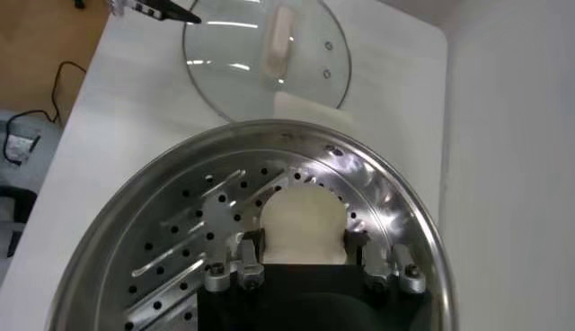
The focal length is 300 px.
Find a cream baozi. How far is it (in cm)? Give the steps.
Location: (305, 217)
Opposite edges: (260, 223), (346, 223)
Apparent size = 346 - 260 = 86 px
True size ≈ 6.6 cm
Distance = focal length * true size / apparent size = 300 * 6.6 / 86 = 23.0 cm
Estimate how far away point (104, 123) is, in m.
0.40
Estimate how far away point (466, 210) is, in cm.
48.3
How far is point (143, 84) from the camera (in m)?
0.42
